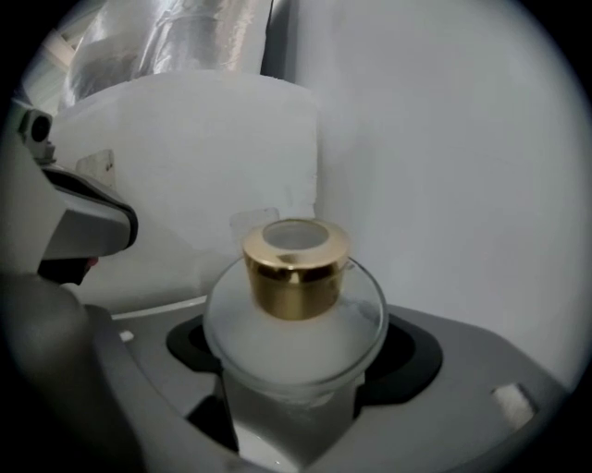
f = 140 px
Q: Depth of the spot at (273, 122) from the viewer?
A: 131 mm
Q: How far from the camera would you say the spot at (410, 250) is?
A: 110 mm
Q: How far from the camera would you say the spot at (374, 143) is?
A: 117 mm
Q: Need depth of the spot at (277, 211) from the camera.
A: 167 mm
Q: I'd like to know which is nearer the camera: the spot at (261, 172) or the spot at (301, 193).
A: the spot at (261, 172)
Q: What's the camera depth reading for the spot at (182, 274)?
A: 130 mm
